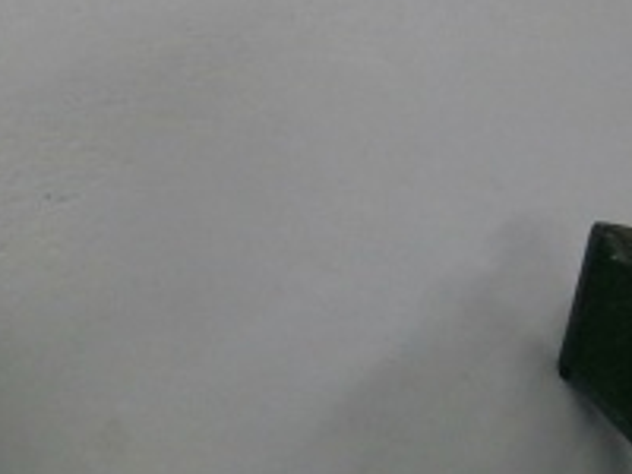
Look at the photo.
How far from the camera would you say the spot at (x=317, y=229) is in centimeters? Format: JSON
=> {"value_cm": 11.2}
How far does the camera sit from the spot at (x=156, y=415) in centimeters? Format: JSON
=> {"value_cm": 9.3}
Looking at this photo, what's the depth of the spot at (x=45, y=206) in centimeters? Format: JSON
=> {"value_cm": 10.5}
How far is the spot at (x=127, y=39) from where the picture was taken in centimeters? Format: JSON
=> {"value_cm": 12.4}
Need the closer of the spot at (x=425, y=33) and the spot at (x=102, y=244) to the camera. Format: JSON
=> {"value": "spot at (x=102, y=244)"}
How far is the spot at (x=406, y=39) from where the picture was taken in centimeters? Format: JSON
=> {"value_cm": 13.5}
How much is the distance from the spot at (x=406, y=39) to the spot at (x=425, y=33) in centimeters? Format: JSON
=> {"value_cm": 0.4}
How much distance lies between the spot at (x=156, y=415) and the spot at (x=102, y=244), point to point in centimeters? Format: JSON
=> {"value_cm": 2.8}
